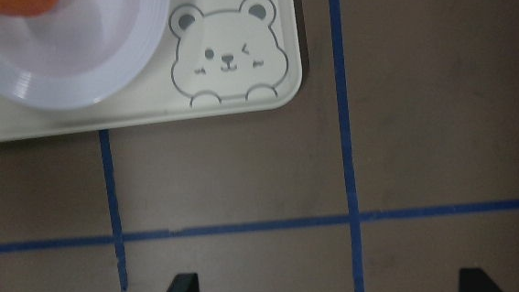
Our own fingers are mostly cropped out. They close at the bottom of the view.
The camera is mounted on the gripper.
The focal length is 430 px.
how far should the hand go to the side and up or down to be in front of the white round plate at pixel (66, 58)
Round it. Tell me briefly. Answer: Go 24 cm left and 10 cm up.
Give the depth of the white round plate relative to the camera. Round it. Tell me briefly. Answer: It's about 42 cm away.
